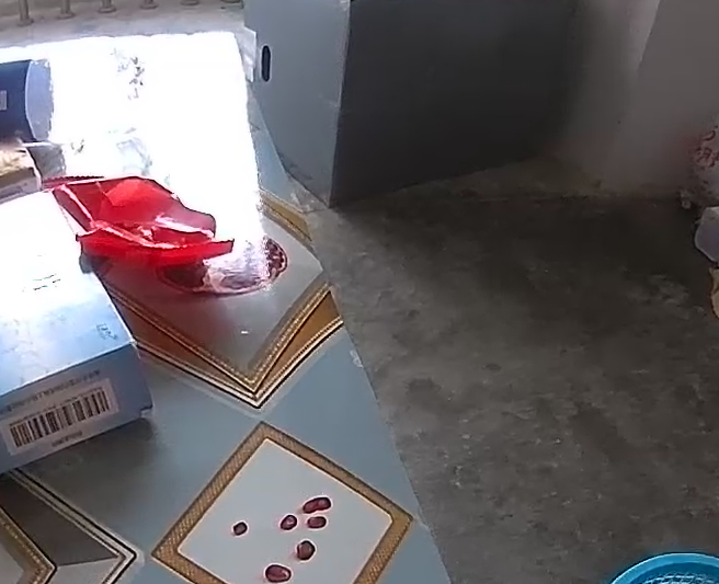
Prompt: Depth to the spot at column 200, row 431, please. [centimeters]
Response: Maybe 24.5 cm.

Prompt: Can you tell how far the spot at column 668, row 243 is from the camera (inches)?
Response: Roughly 52.8 in from the viewpoint.

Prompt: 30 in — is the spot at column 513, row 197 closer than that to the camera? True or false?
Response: False

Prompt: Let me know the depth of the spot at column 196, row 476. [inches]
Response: The camera is 9.0 in from the spot at column 196, row 476.

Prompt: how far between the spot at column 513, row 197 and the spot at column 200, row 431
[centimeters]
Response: About 121.7 cm apart.

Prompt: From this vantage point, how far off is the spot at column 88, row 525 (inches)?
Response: Looks like 8.2 in.

